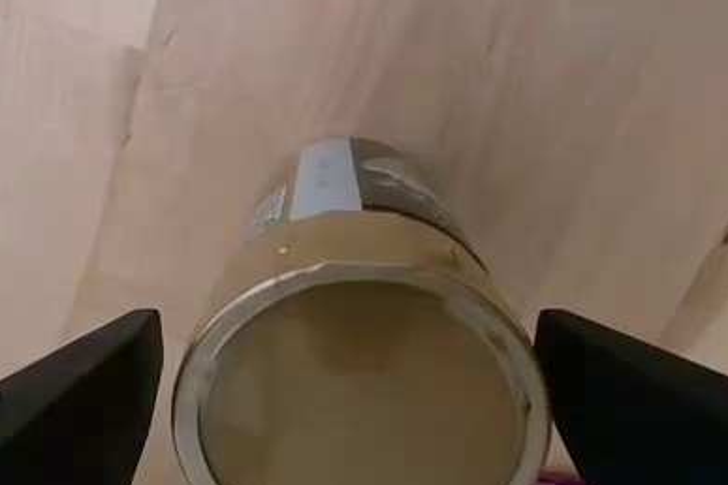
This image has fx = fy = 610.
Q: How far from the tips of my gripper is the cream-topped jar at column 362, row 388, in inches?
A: 0.7 inches.
